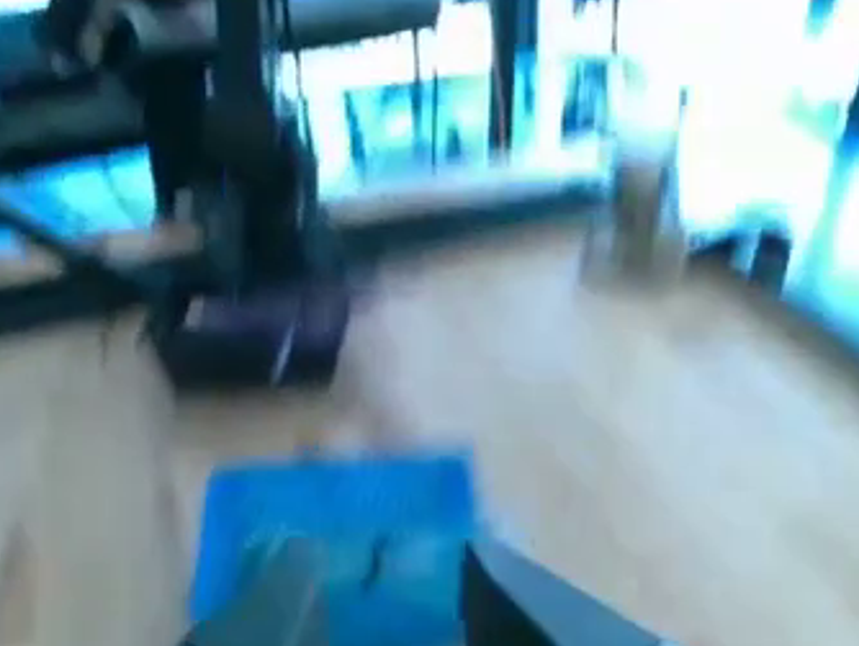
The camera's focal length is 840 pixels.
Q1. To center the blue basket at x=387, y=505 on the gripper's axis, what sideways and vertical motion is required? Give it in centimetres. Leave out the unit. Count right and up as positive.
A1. [2.6, -16.1]

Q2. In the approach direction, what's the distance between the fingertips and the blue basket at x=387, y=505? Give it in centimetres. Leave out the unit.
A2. 35.1

